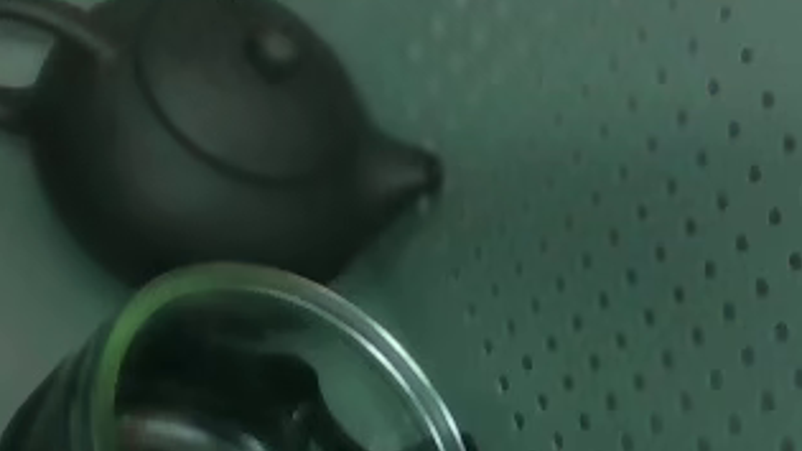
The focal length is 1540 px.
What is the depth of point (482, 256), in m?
0.371
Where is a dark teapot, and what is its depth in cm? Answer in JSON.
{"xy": [199, 128], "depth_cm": 33.7}
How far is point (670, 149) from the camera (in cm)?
32.2
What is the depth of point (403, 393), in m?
0.283
